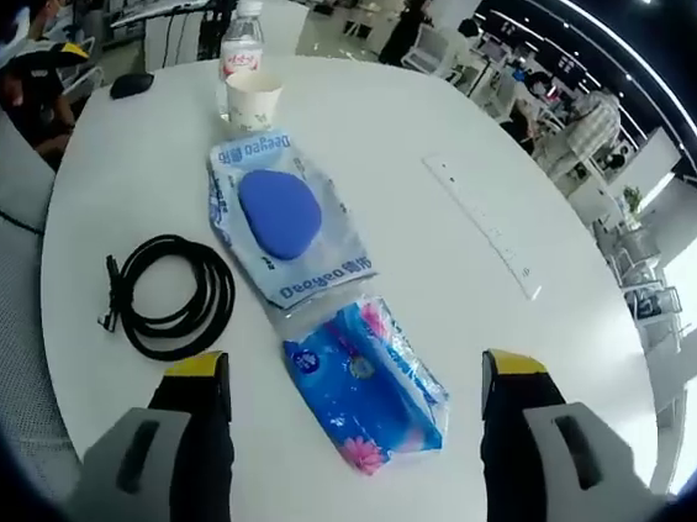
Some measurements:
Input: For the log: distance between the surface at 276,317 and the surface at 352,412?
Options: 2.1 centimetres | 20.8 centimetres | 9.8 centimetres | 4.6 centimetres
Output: 9.8 centimetres
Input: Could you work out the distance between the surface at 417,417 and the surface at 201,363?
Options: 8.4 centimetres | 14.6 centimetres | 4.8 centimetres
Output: 14.6 centimetres
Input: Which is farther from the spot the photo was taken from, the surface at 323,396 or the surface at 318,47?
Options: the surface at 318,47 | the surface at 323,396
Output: the surface at 318,47
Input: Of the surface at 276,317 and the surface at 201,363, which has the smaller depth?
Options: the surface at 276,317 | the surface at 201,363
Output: the surface at 201,363
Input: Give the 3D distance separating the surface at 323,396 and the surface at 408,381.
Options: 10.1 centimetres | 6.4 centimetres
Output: 6.4 centimetres
